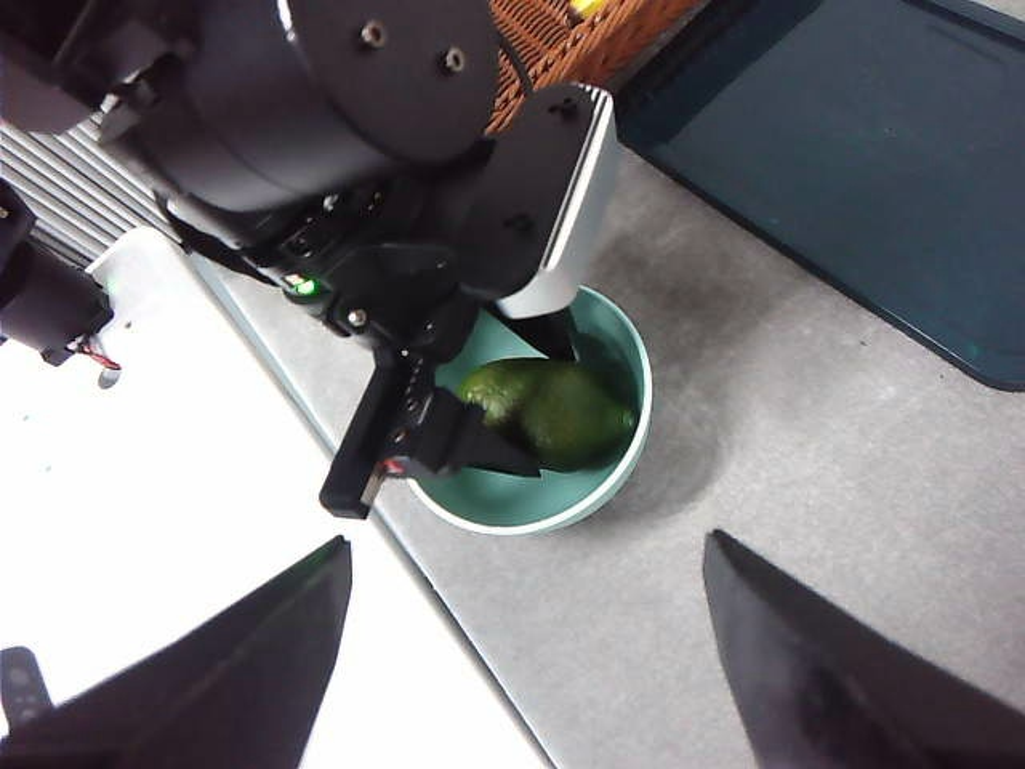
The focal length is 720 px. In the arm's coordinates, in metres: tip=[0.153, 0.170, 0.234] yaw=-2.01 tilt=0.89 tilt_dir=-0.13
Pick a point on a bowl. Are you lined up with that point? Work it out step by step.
Bowl: at (478, 500)
Going straight down, the gripper lands at: (704, 668)
Gap right in the image ≈ -0.091 m
Gap up in the image ≈ 0.071 m
Image right, in the arm's axes = (cos(yaw), sin(yaw)) = (cos(-2.01), sin(-2.01)) = (-0.425, -0.905)
Image up, in the arm's axes = (-sin(yaw), cos(yaw)) = (0.905, -0.425)
Move = gap right × image right + gap up × image up = -0.091 × (-0.425, -0.905) + 0.071 × (0.905, -0.425) = (0.103, 0.052) m
Goal = tip + move = (0.153, 0.170) + (0.103, 0.052) = (0.256, 0.222) m
Length of the move = √(0.103² + 0.052²) = 0.115 m
Lined up (within 0.02 m)? 0.115 ≥ 0.02, so no
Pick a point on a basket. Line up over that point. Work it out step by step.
Basket: at (561, 47)
Going straight down, the gripper lands at: (704, 668)
Gap right in the image ≈ -0.032 m
Gap up in the image ≈ 0.291 m
Image right, in the arm's axes = (cos(yaw), sin(yaw)) = (cos(-2.01), sin(-2.01)) = (-0.425, -0.905)
Image up, in the arm's axes = (-sin(yaw), cos(yaw)) = (0.905, -0.425)
Move = gap right × image right + gap up × image up = -0.032 × (-0.425, -0.905) + 0.291 × (0.905, -0.425) = (0.277, -0.095) m
Goal = tip + move = (0.153, 0.170) + (0.277, -0.095) = (0.430, 0.075) m
Length of the move = √(0.277² + (-0.095)²) = 0.293 m
Lined up before the move (within 0.02 m)? 0.293 ≥ 0.02, so no
